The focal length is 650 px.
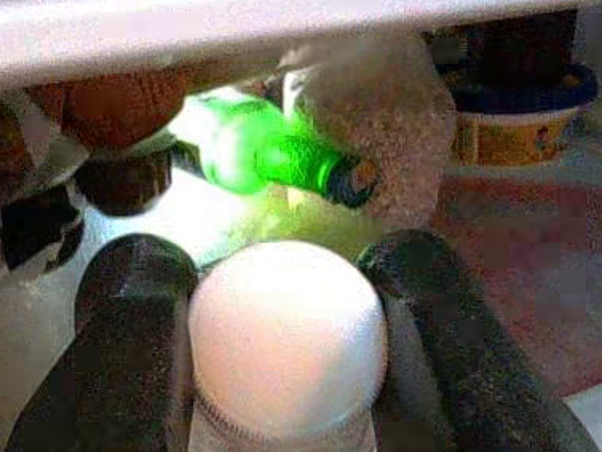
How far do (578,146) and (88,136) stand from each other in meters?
0.328

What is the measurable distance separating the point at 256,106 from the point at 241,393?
359 mm

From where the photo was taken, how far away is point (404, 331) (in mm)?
78

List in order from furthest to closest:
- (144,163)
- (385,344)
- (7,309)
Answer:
1. (144,163)
2. (7,309)
3. (385,344)

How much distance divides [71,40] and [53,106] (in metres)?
0.266

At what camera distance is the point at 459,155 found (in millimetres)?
459

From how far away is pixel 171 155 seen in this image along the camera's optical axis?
1.435 ft

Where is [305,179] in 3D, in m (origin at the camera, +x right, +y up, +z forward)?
(0.002, 0.028, 0.392)

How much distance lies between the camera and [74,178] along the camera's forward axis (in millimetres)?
360

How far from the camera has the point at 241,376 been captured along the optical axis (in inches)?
3.08

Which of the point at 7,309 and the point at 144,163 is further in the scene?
the point at 144,163

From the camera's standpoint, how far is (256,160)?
1.377 feet

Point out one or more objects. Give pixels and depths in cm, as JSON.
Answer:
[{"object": "round white lid", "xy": [285, 377], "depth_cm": 7.8}, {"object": "green bottle", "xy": [269, 154], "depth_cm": 41.4}]

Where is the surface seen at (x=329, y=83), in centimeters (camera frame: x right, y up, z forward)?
(1.6, 8.6, 40.1)

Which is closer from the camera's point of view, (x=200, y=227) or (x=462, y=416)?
(x=462, y=416)

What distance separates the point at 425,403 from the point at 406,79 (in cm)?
35.1

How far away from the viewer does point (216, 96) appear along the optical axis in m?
0.426

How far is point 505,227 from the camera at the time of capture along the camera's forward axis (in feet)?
1.188
